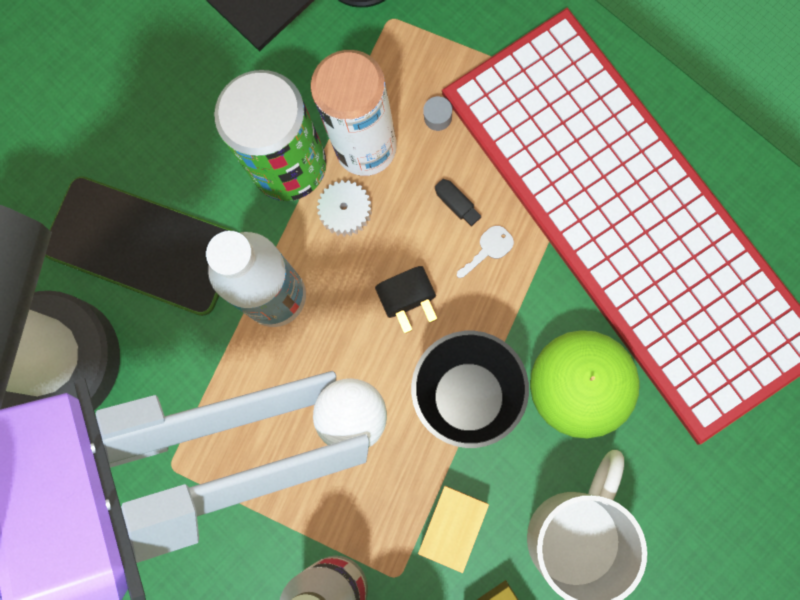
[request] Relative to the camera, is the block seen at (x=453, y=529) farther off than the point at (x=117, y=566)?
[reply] Yes
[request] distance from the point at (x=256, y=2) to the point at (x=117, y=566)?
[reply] 42.7 cm
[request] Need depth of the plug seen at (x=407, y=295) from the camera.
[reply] 71.7 cm
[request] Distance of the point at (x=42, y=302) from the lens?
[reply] 72.5 cm
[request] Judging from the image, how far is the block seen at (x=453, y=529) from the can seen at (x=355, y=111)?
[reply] 31.7 cm
